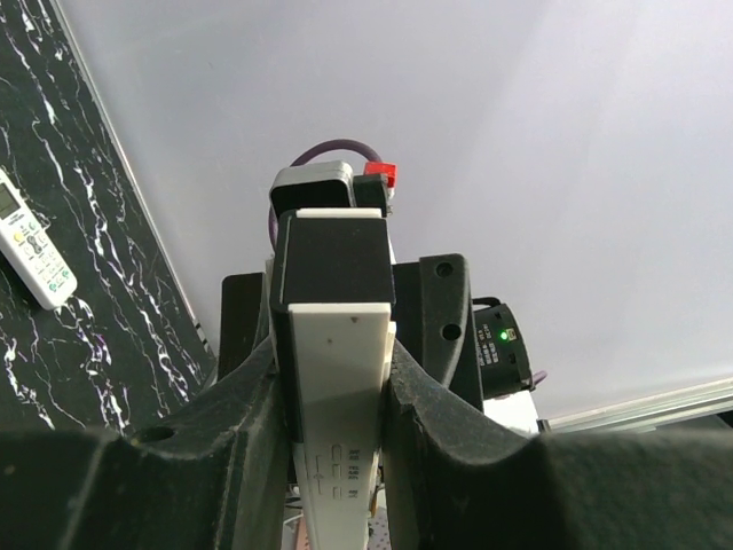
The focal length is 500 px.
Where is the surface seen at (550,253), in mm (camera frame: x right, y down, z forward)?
(287, -33, 791)

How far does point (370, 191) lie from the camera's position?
25.7 centimetres

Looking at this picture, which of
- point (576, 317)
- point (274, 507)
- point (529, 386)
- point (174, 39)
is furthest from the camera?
point (576, 317)

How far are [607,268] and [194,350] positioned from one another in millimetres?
655

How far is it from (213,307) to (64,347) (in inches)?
14.14

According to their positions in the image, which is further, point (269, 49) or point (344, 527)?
point (269, 49)

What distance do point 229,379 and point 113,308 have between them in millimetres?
533

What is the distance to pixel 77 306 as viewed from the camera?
50.1 cm

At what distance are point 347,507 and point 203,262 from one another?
2.345 feet

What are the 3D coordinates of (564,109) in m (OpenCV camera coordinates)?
(0.281, -0.236, 0.720)

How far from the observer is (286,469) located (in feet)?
0.365

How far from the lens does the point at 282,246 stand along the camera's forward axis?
96mm

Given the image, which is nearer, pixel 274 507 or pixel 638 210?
pixel 274 507

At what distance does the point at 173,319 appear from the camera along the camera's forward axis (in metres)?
0.701

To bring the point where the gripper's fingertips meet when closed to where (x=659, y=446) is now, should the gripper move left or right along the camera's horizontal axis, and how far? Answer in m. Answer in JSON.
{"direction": "right", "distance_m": 0.029}

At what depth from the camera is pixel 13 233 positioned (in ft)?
1.358

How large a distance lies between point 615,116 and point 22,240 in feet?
2.463

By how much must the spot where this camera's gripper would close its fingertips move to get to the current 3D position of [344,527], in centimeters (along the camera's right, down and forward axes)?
(0.3, 5.8, 0.0)

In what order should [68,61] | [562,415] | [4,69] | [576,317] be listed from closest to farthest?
[4,69] → [68,61] → [576,317] → [562,415]

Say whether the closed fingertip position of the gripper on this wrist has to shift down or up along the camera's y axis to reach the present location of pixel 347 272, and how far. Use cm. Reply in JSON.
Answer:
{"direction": "up", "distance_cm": 2.0}

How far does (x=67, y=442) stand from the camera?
0.032 metres

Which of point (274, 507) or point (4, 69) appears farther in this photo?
point (4, 69)

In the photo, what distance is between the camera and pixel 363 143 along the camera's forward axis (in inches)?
29.10

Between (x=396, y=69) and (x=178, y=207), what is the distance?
0.394 m

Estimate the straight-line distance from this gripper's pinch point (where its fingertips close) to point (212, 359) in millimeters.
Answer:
699

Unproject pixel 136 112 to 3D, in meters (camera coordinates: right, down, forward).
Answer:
(-0.345, -0.243, 0.726)

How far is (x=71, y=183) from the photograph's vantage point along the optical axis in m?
0.551
